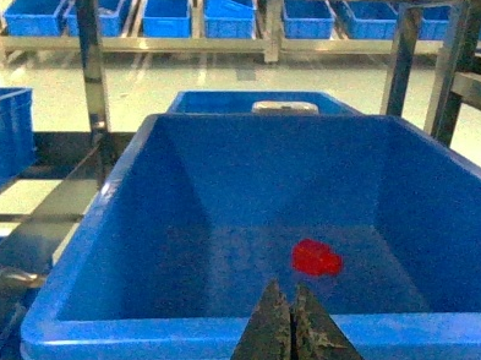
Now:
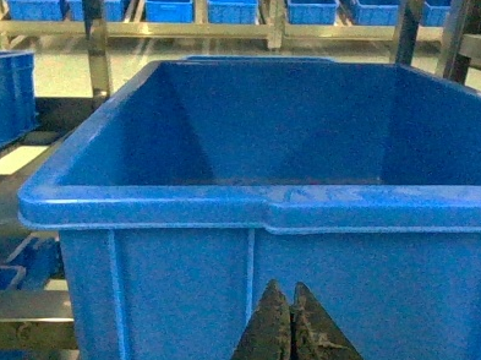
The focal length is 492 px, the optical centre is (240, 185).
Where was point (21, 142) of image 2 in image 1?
[20, 177]
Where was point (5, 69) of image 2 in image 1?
[4, 110]
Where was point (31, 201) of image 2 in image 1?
[33, 341]
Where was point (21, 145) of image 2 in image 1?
[20, 179]
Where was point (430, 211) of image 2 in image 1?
[412, 348]
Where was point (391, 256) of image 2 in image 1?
out of view
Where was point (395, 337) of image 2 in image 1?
out of view
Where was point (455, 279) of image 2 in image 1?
out of view
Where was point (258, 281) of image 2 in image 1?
out of view
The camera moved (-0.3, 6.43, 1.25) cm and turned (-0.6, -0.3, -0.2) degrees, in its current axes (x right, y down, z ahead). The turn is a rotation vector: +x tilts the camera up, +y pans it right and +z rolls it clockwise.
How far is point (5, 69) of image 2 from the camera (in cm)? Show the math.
Same point in image 1: (4, 110)
Lens distortion: small
Without the rotation = (4, 110) rotated by (0.6, 0.3, 0.2) degrees = (7, 104)
Parallax in y = 104 - 69 = 35 px
Pixels from centre = 104 - 185 = -81 px
Depth = (focal length × move down - pixels from centre × move ahead) / parallax = (492 × 6.43 - (-81) × 1.25) / 35 = (3163.56 - (-101.25)) / 35 = 3264.81 / 35 = 93.3 cm
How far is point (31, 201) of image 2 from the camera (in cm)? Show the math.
Same point in image 1: (33, 341)
Lens distortion: small
Without the rotation = (33, 341) rotated by (0.6, 0.3, 0.2) degrees = (36, 334)
Parallax in y = 334 - 201 = 133 px
Pixels from centre = 334 - 185 = 149 px
Depth = (focal length × move down - pixels from centre × move ahead) / parallax = (492 × 6.43 - 149 × 1.25) / 133 = (3163.56 - 186.25) / 133 = 2977.31 / 133 = 22.4 cm
